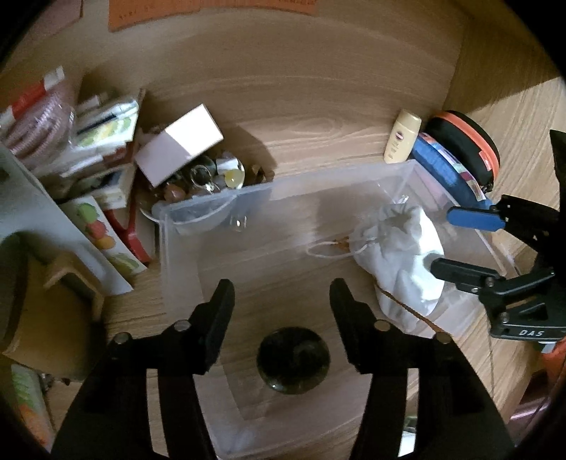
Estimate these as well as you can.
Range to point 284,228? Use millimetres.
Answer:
215mm
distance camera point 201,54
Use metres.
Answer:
0.146m
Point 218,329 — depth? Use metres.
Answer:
0.081m
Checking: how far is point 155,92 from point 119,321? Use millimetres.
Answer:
221mm
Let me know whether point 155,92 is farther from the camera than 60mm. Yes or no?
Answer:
yes
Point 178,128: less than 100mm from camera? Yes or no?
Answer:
no
